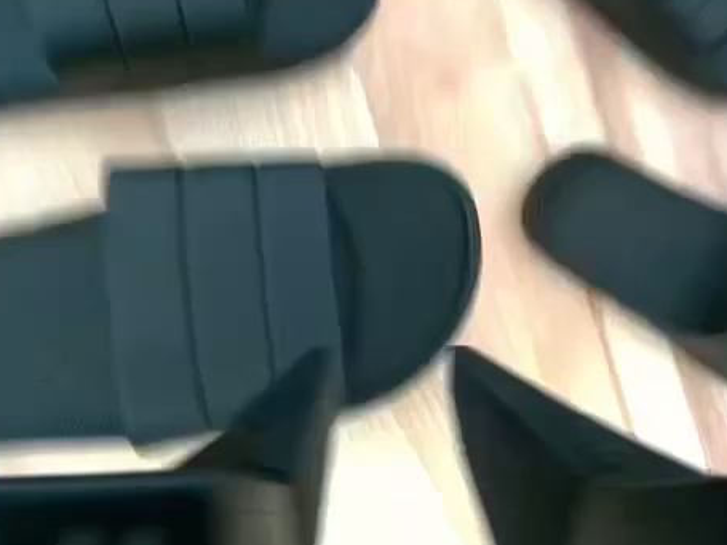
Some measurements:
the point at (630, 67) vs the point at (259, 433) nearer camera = the point at (259, 433)
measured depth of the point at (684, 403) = 0.371 meters
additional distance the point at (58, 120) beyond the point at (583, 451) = 0.311 meters
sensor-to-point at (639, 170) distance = 0.356 meters
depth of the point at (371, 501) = 0.357 meters
